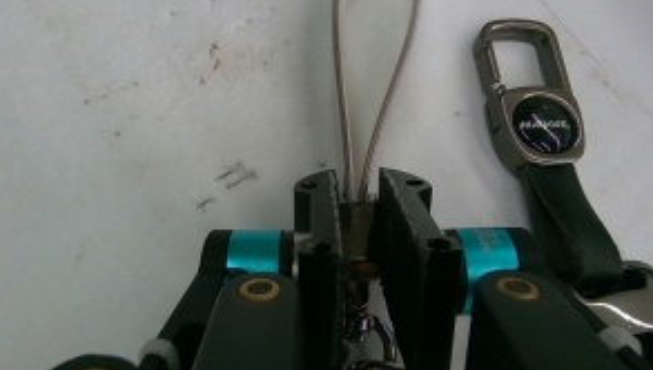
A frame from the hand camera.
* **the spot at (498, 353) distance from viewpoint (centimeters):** 6.3
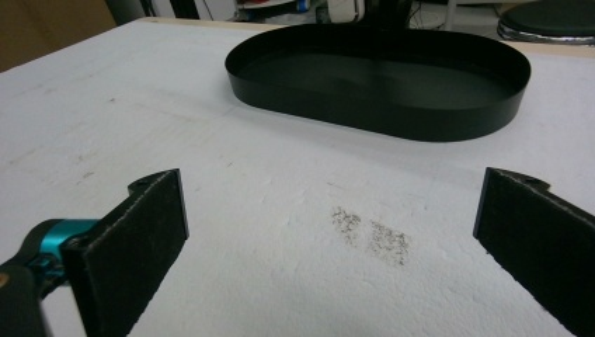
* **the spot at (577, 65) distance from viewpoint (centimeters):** 29.6
